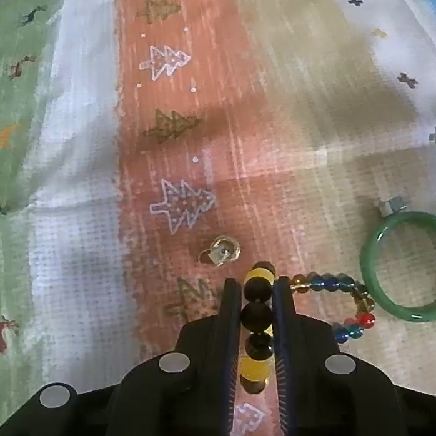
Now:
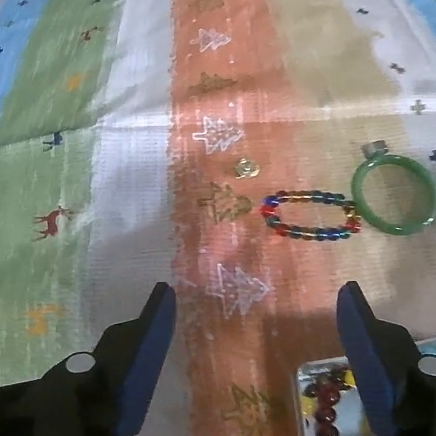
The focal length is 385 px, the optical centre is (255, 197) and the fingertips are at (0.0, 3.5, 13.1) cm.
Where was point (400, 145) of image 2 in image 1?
[419, 194]
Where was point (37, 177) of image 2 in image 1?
out of view
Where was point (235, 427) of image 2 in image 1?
out of view
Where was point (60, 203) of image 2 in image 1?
[3, 313]
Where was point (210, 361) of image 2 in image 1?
out of view
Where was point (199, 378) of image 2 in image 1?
out of view
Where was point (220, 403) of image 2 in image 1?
out of view
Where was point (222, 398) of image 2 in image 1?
out of view
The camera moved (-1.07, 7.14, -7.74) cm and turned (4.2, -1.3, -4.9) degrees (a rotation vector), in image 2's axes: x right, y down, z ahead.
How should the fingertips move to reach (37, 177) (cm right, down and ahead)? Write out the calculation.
In image 1: out of view, so can't triangulate
Depth: about 29.0 cm
Right of the camera: about -18.6 cm
Down from the camera: about -1.7 cm
Offset = (right, down, depth) - fingertips = (-18.6, -1.7, 29.0) - (0.0, 3.5, 13.1) = (-18.6, -5.2, 15.9) cm
Between the fingers? no
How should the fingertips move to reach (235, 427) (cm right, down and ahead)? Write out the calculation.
In image 1: out of view, so can't triangulate
Depth: about 20.2 cm
Right of the camera: about -1.2 cm
Down from the camera: about 13.9 cm
Offset = (right, down, depth) - fingertips = (-1.2, 13.9, 20.2) - (0.0, 3.5, 13.1) = (-1.2, 10.4, 7.1) cm
Between the fingers? no
